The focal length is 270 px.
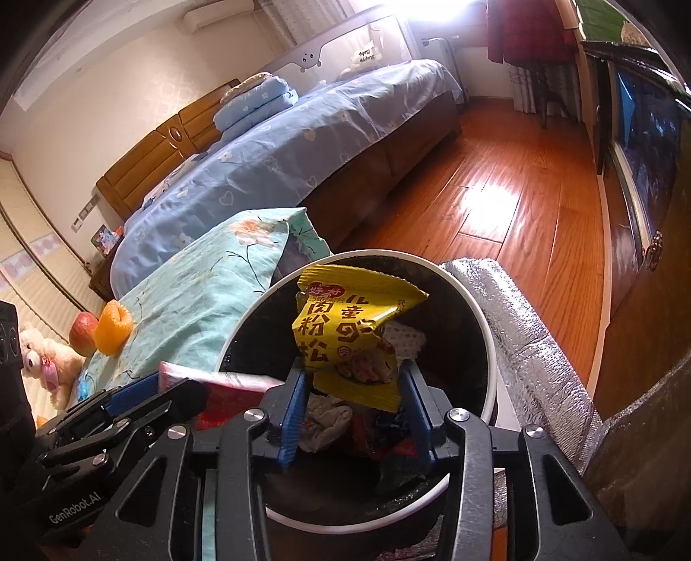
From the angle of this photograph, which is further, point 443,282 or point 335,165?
point 335,165

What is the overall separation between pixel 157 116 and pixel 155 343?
9.061 feet

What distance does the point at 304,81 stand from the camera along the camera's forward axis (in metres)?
1.659

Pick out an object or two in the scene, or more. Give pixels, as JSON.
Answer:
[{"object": "white plush toy", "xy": [45, 356]}, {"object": "orange foam net", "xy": [112, 327]}, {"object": "apple", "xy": [83, 333]}]

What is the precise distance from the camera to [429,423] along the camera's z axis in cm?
7.5

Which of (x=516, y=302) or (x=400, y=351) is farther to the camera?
(x=516, y=302)

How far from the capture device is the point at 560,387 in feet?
0.871

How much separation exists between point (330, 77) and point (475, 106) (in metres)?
1.202

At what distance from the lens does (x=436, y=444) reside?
2.69 inches

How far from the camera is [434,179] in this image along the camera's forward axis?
1.082 meters

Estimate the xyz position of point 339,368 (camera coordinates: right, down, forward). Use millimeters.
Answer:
(-5, 32, 115)

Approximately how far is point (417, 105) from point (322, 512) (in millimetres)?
1305

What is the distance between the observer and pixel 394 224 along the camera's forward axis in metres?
0.979

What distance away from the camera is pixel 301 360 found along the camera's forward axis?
11.3 centimetres

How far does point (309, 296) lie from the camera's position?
0.127 metres

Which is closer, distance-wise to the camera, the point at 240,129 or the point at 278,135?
the point at 278,135

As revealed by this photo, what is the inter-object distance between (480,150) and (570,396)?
1.316 meters

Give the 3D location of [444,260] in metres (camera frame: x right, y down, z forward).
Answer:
(0.289, -0.113, 0.786)
